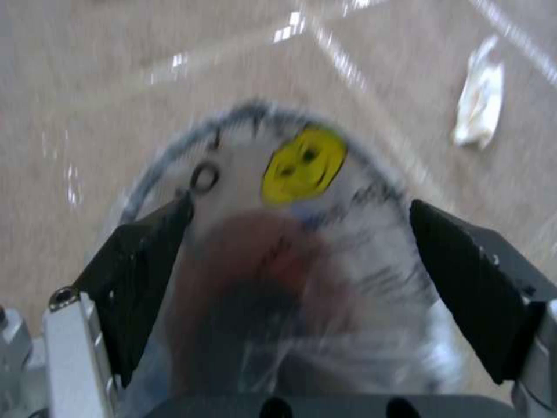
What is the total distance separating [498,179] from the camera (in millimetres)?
564

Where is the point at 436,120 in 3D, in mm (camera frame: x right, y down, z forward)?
(331, -139, 596)

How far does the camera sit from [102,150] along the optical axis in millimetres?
466

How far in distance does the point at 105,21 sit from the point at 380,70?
1.903 ft

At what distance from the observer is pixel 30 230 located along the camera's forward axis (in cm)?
40.5

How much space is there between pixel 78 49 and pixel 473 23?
0.913 m

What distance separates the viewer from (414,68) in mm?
643

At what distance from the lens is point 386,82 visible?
61.7 centimetres

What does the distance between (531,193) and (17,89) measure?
96.3cm

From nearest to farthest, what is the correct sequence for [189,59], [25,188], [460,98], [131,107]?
[25,188]
[131,107]
[189,59]
[460,98]

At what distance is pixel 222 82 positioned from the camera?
0.555 m

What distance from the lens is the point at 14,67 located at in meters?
0.502

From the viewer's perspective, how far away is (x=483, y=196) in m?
0.544

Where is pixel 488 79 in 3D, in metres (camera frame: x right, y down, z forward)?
(0.465, -0.215, 0.628)

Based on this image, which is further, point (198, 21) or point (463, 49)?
point (463, 49)

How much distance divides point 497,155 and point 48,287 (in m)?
0.809

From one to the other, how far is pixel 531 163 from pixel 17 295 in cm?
91.5

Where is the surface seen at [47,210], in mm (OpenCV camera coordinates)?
(-346, 2, 418)

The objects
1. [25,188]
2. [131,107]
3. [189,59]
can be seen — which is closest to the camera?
[25,188]

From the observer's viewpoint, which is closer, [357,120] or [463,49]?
[357,120]

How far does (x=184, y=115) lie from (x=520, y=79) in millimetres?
773

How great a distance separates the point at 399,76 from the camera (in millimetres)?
628

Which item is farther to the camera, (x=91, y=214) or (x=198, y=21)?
(x=198, y=21)
